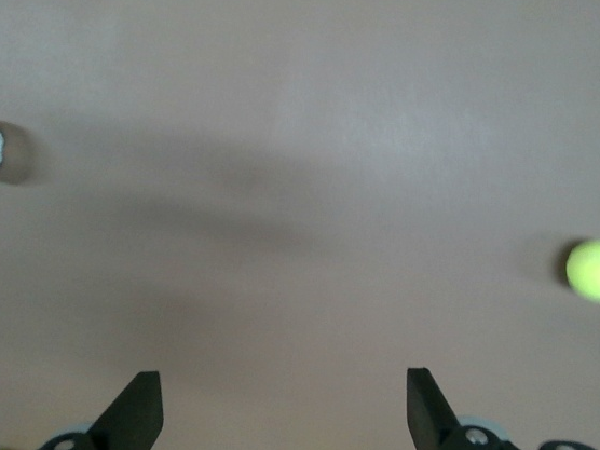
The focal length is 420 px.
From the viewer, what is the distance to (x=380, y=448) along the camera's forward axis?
568mm

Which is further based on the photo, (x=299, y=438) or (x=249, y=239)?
(x=299, y=438)

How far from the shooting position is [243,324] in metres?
0.55

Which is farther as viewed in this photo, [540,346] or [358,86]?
[540,346]

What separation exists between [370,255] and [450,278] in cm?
10.4

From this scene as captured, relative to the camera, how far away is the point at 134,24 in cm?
48.5

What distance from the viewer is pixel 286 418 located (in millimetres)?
570

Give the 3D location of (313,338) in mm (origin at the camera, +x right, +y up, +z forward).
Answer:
(18, -148, 544)

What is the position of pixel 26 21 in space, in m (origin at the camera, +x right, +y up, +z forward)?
(-0.321, 0.239, 0.494)

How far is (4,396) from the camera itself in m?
0.60

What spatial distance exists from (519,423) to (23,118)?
0.75m

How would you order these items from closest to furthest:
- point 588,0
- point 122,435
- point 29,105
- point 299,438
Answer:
1. point 122,435
2. point 588,0
3. point 29,105
4. point 299,438

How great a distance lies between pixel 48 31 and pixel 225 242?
323 mm

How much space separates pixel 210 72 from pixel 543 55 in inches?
14.86

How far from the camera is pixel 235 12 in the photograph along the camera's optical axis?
0.47 m

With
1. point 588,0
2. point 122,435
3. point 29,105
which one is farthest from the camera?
point 29,105

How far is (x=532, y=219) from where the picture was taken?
49.1 cm

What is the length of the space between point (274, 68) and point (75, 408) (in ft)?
1.76

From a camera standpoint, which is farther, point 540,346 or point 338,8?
point 540,346

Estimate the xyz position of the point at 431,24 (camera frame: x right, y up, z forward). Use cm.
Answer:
(14.6, 22.4, 45.7)

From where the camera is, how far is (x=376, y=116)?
18.98 inches

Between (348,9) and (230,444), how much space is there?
582 mm

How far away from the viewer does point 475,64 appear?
0.46 meters
